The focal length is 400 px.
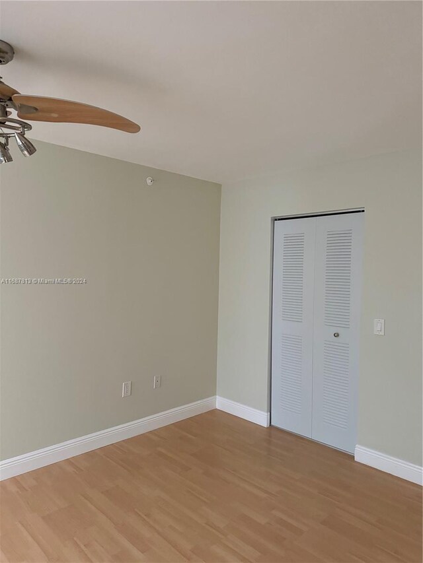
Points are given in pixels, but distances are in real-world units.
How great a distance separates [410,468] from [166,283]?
2.38 meters

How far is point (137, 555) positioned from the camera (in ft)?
6.75

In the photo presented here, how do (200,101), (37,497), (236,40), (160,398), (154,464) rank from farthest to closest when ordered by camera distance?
(160,398) → (154,464) → (37,497) → (200,101) → (236,40)

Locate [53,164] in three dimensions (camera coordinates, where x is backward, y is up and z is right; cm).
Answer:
(-291, 84, -114)

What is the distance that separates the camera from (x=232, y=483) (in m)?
2.76

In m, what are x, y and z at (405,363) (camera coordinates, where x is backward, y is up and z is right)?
(-2.84, -0.58, 1.36)

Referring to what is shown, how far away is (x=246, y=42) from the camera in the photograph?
5.13ft

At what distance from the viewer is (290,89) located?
76.6 inches

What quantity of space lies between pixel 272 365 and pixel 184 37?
2.89 meters

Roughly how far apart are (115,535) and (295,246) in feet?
8.27

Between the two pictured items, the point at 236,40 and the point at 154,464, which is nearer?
the point at 236,40

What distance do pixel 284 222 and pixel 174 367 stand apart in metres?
1.68

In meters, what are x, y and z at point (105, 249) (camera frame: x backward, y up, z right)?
(-3.23, 0.25, -0.85)

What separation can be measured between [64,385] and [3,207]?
4.41 ft

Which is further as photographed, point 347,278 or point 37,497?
point 347,278

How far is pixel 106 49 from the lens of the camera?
1.64 meters

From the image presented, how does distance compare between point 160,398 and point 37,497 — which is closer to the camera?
point 37,497

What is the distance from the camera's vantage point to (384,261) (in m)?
2.94

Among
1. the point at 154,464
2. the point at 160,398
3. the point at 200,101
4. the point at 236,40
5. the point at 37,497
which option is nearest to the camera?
the point at 236,40

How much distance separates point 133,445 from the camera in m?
3.31

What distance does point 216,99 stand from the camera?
2.08 metres

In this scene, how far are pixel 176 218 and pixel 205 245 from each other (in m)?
0.45

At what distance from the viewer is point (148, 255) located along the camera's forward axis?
3.53 m
